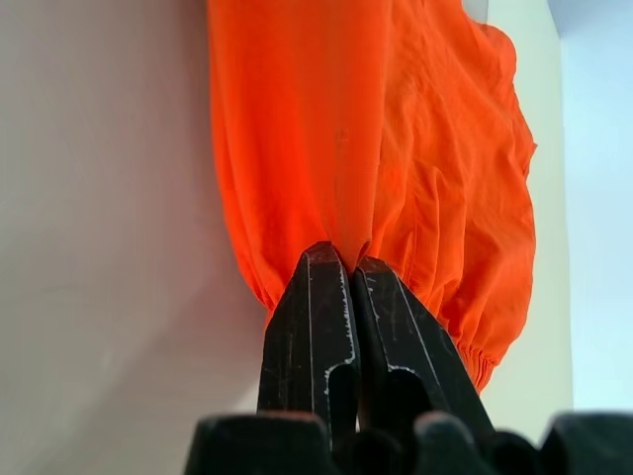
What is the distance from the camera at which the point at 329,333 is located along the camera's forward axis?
6.2cm

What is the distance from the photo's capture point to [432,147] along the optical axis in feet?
0.632

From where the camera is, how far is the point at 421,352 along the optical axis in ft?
0.199

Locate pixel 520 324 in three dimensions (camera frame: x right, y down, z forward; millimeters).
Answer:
(128, 54, 241)

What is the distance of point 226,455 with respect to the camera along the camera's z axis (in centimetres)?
4.5

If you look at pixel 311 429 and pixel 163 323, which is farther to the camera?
pixel 163 323

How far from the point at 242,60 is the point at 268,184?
0.113 feet

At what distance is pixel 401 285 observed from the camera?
0.239ft

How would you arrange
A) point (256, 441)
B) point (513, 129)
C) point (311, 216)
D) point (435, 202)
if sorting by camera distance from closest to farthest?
1. point (256, 441)
2. point (311, 216)
3. point (435, 202)
4. point (513, 129)

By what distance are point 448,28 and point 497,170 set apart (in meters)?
0.101

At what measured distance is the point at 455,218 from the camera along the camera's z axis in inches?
7.19

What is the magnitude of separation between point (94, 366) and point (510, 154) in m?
0.294

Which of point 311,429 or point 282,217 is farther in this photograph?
point 282,217

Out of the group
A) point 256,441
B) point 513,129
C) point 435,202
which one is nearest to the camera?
point 256,441

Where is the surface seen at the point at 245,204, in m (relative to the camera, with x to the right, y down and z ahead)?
(-0.019, -0.009, 0.111)

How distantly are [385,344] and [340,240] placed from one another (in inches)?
1.18

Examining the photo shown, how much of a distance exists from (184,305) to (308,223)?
5.3cm

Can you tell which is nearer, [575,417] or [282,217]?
[575,417]

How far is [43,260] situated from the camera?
10.2cm

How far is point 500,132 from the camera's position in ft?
0.930

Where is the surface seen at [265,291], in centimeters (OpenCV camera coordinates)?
(-1.3, 1.6, 11.4)

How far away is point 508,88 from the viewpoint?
1.009 ft
